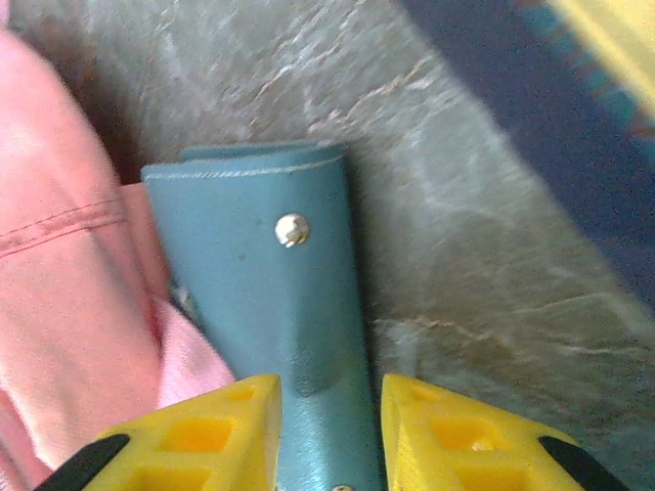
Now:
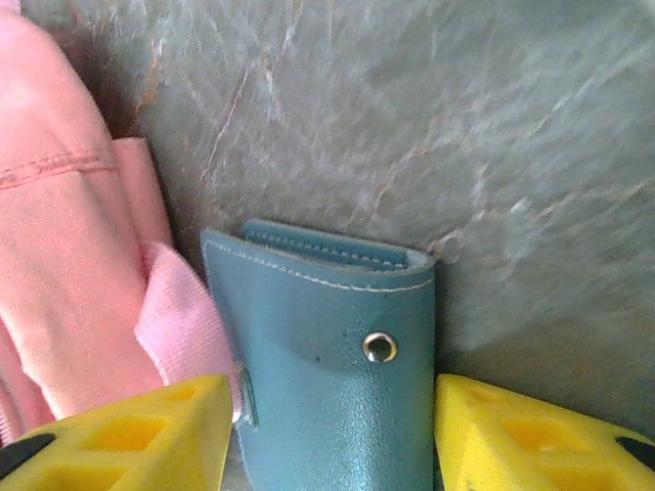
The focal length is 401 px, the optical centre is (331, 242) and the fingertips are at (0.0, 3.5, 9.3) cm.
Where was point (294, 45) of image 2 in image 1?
[181, 7]
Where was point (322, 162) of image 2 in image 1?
[212, 107]
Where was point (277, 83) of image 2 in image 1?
[174, 42]
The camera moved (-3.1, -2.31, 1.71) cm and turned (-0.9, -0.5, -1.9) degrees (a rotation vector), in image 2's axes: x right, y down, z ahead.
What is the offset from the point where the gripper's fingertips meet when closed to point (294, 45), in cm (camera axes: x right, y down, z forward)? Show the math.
Same point in image 1: (181, 7)
Lens distortion: small
Without the rotation = (181, 7) rotated by (0.9, 0.5, 1.9) degrees = (192, -6)
Parallax in x = 192 − 294 = -102 px
Pixels from centre = 192 − 331 = -139 px
Depth = (focal length × move right − pixels from centre × move ahead) / parallax = (401 × (-3.1) − (-139) × 1.71) / (-102) = (-1243.1 − (-237.69)) / (-102) = -1005.41 / (-102) = 9.9 cm
Right of the camera = (x − centre x) × depth / focal length = (294 − 331) × 9.9 / 401 = -0.9 cm
Down from the camera = (y − centre y) × depth / focal length = (45 − 242) × 9.9 / 401 = -4.9 cm
From the fingertips = (right, down, depth) − fingertips = (-0.9, -4.9, 9.9) − (0.0, 3.5, 9.3) = (-0.9, -8.4, 0.6) cm
Between the fingers? no
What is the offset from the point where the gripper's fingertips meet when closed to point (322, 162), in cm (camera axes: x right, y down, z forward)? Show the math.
Same point in image 1: (212, 107)
Lens distortion: small
Without the rotation = (212, 107) rotated by (0.9, 0.5, 1.9) degrees = (220, 96)
Parallax in x = 220 − 322 = -102 px
Pixels from centre = 220 − 331 = -111 px
Depth = (focal length × move right − pixels from centre × move ahead) / parallax = (401 × (-3.1) − (-111) × 1.71) / (-102) = (-1243.1 − (-189.81)) / (-102) = -1053.29 / (-102) = 10.3 cm
Right of the camera = (x − centre x) × depth / focal length = (322 − 331) × 10.3 / 401 = -0.2 cm
Down from the camera = (y − centre y) × depth / focal length = (162 − 242) × 10.3 / 401 = -2.1 cm
From the fingertips = (right, down, depth) − fingertips = (-0.2, -2.1, 10.3) − (0.0, 3.5, 9.3) = (-0.2, -5.6, 1.0) cm
Between the fingers? no
